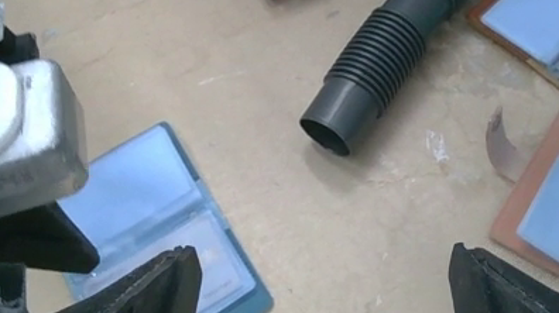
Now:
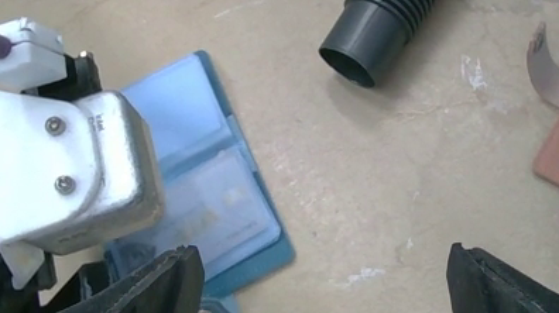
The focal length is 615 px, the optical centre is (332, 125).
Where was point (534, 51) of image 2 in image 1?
[492, 130]
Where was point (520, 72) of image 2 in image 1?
[478, 148]
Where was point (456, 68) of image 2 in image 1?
[422, 141]
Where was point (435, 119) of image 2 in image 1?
[403, 187]
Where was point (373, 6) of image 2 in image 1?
[350, 83]
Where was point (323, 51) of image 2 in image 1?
[304, 121]
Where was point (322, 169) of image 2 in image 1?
[298, 230]
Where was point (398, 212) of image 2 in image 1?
[369, 271]
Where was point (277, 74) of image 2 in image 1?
[258, 139]
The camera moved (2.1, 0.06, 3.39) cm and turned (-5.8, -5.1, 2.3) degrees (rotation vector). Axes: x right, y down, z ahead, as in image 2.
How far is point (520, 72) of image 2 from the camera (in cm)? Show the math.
Same point in image 1: (478, 148)
Lens distortion: small
With the camera's turn undone = (478, 148) rotated by (5.8, 5.1, -2.3) degrees = (537, 78)
Shift in x = 537 - 520 = 17 px
Pixels from centre = 537 - 332 = 205 px
Depth = (focal length * move right - pixels from centre * move ahead) / shift = (615 * 2.1 - 205 * 3.39) / 17 = (1291.5 - 694.95) / 17 = 596.55 / 17 = 35.1 cm
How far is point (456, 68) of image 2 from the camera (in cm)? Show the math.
Same point in image 1: (422, 141)
Lens distortion: small
With the camera's turn undone = (422, 141) rotated by (5.8, 5.1, -2.3) degrees = (478, 74)
Shift in x = 478 - 456 = 22 px
Pixels from centre = 478 - 332 = 146 px
Depth = (focal length * move right - pixels from centre * move ahead) / shift = (615 * 2.1 - 146 * 3.39) / 22 = (1291.5 - 494.94) / 22 = 796.56 / 22 = 36.2 cm
